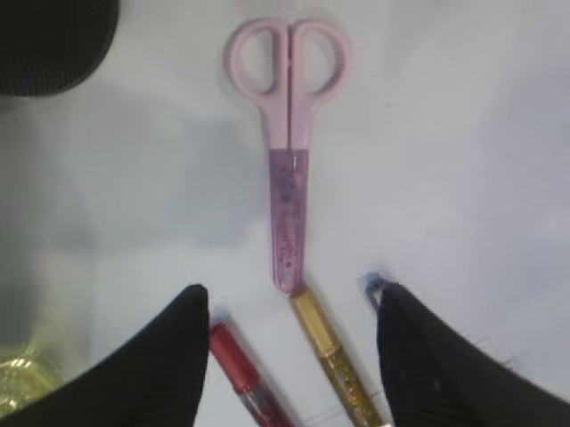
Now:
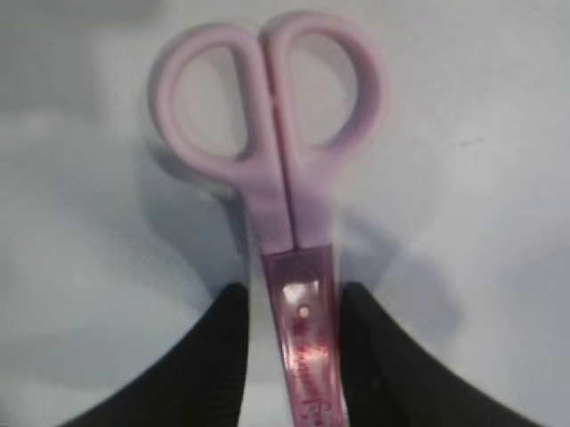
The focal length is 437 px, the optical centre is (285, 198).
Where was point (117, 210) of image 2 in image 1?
[196, 111]
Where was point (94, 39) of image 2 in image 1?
[204, 18]
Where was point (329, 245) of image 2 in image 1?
[307, 151]
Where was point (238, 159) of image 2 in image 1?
[265, 93]
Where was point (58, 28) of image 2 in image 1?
[187, 10]
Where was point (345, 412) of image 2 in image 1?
[304, 254]
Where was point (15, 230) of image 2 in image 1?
[139, 114]
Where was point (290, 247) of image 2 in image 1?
[285, 147]
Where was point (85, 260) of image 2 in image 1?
[173, 137]
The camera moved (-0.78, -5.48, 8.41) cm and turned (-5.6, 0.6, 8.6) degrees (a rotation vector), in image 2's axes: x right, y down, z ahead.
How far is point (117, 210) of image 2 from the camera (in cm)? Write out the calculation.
In image 1: (196, 111)
Lens distortion: small
Corrected for the turn = (196, 111) rotated by (5.6, -0.6, -8.6) degrees = (174, 81)
Parallax in y = 81 - 210 = -129 px
Pixels from centre = 81 - 198 = -117 px
Depth = (focal length * move down - pixels from centre * move ahead) / parallax = (437 * (-5.48) - (-117) * 8.41) / (-129) = (-2394.76 - (-983.97)) / (-129) = -1410.79 / (-129) = 10.9 cm
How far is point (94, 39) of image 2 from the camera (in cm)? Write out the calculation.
In image 1: (204, 18)
Lens distortion: small
Corrected for the turn = (204, 18) rotated by (5.6, -0.6, -8.6) degrees = (165, -19)
Parallax in x = 165 - 94 = 71 px
Pixels from centre = 165 - 285 = -120 px
Depth = (focal length * move right - pixels from centre * move ahead) / parallax = (437 * (-0.78) - (-120) * 8.41) / 71 = (-340.86 - (-1009.2)) / 71 = 668.34 / 71 = 9.4 cm
